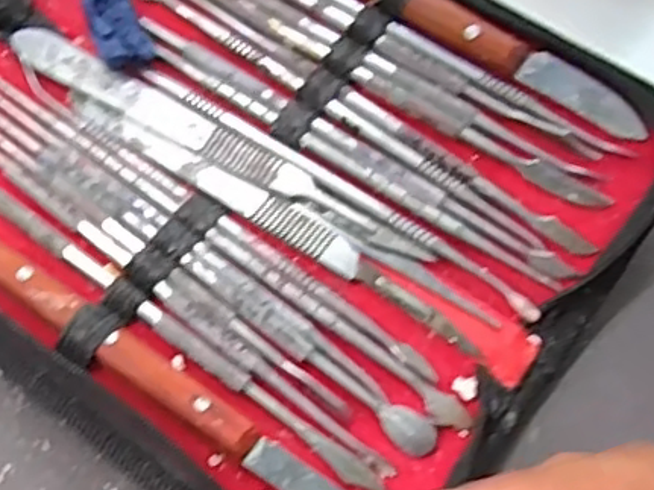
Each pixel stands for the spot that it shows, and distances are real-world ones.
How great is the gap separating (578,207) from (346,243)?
6.5cm

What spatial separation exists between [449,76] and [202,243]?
8.8 cm

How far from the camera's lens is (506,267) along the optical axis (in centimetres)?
24.3

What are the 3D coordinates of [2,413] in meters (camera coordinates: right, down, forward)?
(-0.083, 0.043, 0.203)

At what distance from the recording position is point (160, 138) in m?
0.246

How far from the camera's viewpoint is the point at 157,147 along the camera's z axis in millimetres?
245

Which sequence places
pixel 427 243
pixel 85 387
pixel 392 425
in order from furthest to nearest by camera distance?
1. pixel 427 243
2. pixel 392 425
3. pixel 85 387

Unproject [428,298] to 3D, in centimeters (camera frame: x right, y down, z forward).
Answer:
(2.7, 1.5, 23.8)

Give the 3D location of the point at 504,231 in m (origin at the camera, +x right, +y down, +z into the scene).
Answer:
(0.048, -0.003, 0.247)

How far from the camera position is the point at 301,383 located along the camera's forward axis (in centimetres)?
21.5

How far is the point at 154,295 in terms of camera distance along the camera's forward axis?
217 millimetres

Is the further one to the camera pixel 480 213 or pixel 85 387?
pixel 480 213

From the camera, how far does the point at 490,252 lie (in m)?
0.245

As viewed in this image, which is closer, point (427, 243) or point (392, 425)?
point (392, 425)

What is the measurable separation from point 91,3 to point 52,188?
0.061 metres

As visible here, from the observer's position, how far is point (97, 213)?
0.742ft

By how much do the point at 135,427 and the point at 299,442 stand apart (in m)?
0.041

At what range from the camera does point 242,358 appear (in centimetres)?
21.3

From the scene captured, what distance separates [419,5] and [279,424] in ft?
0.428

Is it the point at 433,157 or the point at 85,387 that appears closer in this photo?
the point at 85,387

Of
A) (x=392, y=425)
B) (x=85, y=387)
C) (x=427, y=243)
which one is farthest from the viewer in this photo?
(x=427, y=243)

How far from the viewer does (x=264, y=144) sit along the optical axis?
0.815 feet

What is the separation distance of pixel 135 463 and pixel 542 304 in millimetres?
117
